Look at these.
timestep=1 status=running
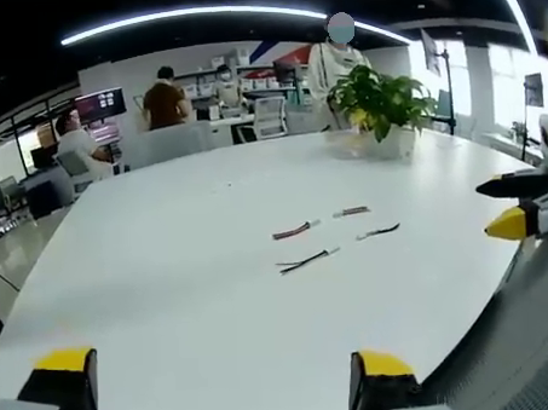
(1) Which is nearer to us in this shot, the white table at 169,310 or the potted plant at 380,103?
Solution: the white table
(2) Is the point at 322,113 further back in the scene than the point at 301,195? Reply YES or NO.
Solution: YES
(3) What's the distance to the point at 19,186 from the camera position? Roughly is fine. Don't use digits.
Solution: two hundred ninety-seven centimetres
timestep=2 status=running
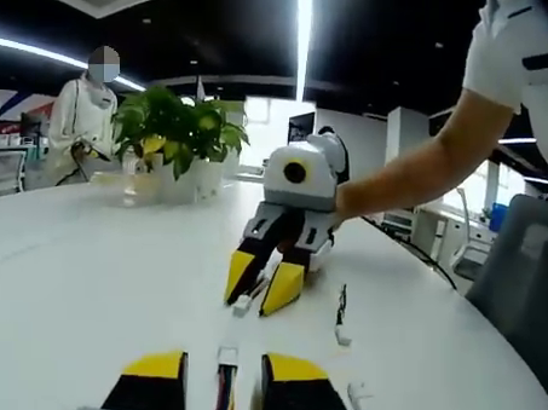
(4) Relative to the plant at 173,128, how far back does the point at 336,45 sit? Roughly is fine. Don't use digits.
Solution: two hundred fifty-nine centimetres
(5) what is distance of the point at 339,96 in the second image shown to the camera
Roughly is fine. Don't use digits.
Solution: five hundred nine centimetres
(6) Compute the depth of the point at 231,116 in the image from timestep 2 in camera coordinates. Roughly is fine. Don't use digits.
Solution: sixty-six centimetres
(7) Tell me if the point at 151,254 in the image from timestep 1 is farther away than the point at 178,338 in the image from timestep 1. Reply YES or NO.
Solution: YES
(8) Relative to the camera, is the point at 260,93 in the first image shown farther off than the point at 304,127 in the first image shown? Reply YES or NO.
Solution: YES
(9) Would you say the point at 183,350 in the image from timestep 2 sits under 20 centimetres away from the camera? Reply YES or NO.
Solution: YES
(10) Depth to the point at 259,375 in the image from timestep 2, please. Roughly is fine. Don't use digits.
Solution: twelve centimetres
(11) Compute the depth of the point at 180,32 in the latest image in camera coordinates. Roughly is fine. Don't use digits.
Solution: two hundred ninety-four centimetres
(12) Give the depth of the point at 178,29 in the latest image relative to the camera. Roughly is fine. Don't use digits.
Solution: two hundred eighty-seven centimetres
